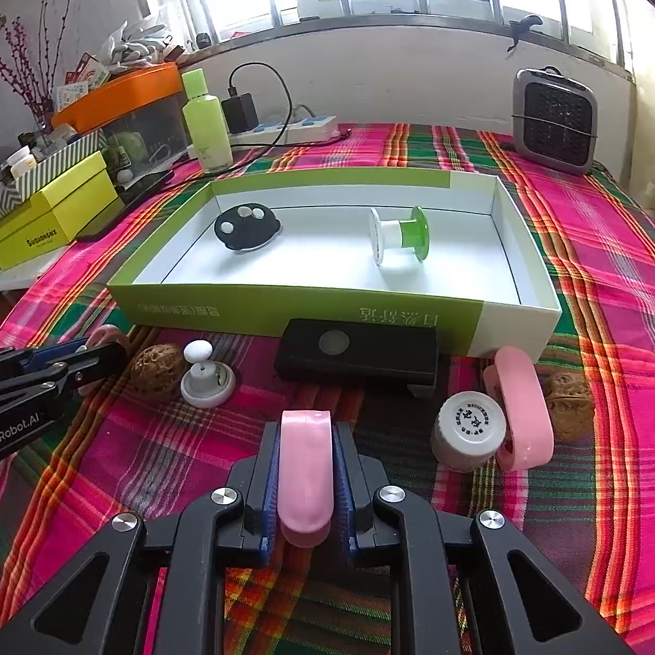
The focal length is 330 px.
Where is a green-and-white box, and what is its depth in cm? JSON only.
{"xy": [484, 289], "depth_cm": 16.2}
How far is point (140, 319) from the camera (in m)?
0.190
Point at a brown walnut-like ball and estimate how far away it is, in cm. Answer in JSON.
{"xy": [159, 366], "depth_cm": 13.9}
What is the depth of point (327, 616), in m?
0.084
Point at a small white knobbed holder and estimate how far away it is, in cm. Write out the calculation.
Pixel: (209, 383)
Edges: (187, 372), (234, 377)
Size in pixels = √((234 − 187)² + (377 − 372)²) = 47 px
Real size ≈ 2.1 cm
Distance from the camera = focal length × real size / size in pixels = 330 × 2.1 / 47 = 14.7 cm
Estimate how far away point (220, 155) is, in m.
0.374
